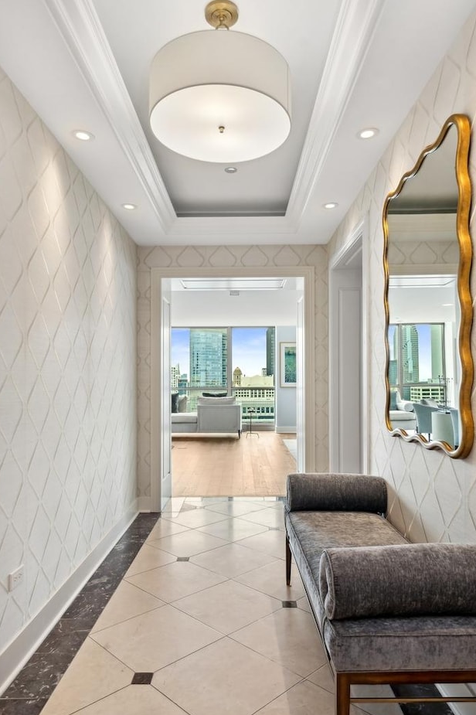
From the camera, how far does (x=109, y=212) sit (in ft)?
11.8

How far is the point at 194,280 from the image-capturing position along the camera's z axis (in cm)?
474

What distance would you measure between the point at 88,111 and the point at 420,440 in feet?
7.23

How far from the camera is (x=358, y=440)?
441 cm

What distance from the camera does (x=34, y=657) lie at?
2114 mm

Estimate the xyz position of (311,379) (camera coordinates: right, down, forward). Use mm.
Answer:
(720, 214, 4625)

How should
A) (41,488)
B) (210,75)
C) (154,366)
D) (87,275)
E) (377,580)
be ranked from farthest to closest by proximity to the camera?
(154,366), (87,275), (41,488), (210,75), (377,580)

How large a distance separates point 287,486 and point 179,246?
275 cm

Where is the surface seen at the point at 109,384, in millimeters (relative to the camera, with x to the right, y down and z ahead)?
(-978, 206, 3571)

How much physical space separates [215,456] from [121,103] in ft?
19.7

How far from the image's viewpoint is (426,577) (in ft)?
4.62

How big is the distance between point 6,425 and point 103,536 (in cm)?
171

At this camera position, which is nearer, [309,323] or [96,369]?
[96,369]

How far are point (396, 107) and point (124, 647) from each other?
9.34 ft

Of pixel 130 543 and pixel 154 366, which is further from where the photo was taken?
pixel 154 366

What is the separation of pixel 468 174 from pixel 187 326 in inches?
393

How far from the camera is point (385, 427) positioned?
8.77 feet

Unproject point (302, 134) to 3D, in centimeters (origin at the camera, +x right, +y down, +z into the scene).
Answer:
(42, -143, 303)

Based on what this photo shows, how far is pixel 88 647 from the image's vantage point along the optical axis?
2.19 meters

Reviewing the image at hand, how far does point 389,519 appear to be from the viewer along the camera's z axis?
8.44ft

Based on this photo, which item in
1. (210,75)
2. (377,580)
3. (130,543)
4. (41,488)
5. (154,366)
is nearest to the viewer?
(377,580)

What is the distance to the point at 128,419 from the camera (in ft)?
13.8

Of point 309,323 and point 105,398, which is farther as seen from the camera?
point 309,323
